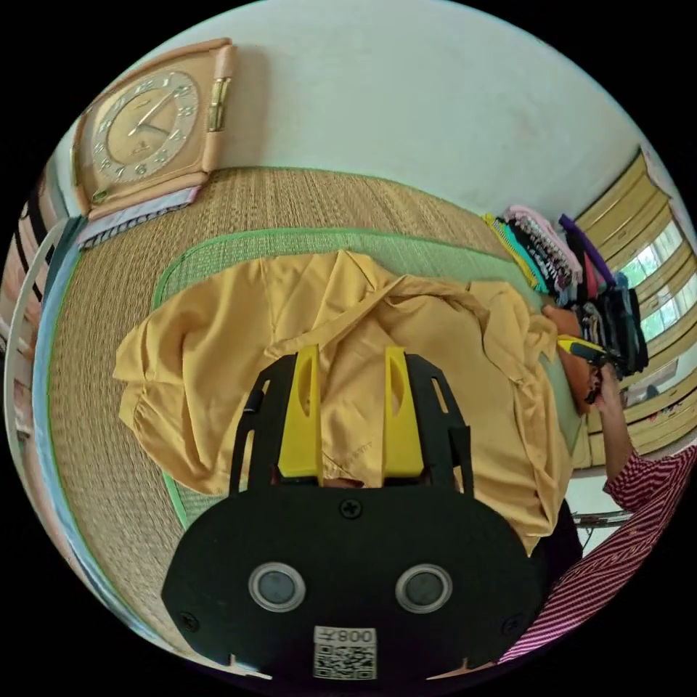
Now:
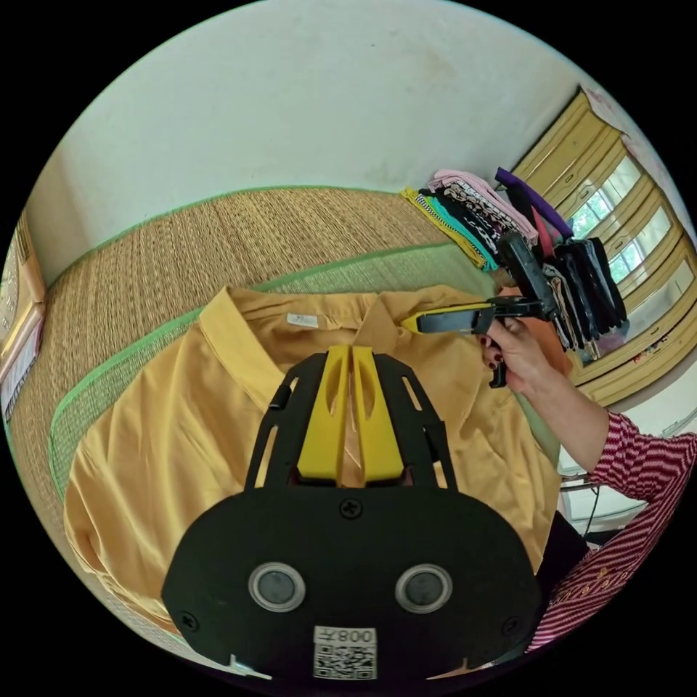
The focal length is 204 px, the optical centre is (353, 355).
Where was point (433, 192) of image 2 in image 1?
[506, 221]
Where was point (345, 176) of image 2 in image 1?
[447, 192]
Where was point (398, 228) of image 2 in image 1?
[479, 239]
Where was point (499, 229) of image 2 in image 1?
[552, 260]
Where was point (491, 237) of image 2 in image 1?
[546, 265]
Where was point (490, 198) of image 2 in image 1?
[549, 234]
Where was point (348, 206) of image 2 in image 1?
[448, 212]
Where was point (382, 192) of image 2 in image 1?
[469, 211]
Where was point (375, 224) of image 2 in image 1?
[465, 231]
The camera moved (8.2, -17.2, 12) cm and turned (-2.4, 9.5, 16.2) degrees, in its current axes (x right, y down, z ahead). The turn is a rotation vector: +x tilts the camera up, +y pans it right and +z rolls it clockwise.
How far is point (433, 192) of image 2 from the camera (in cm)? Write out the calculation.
Same point in image 1: (506, 221)
Lens distortion: too large to triangulate
Depth ≈ 50.4 cm
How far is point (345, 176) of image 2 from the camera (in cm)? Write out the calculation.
Same point in image 1: (447, 192)
Lens distortion: too large to triangulate
Depth ≈ 38.5 cm
